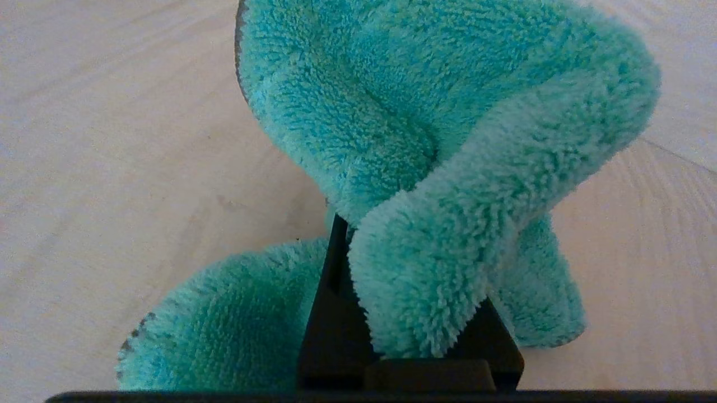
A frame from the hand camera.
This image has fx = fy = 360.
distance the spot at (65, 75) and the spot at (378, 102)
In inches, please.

about 5.1 inches

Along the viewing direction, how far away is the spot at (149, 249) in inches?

about 4.3 inches

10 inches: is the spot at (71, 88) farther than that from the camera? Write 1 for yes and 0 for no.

0

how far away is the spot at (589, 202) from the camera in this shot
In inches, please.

about 7.5 inches

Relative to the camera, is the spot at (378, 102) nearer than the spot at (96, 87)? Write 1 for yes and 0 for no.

1

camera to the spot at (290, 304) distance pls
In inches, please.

about 4.1 inches

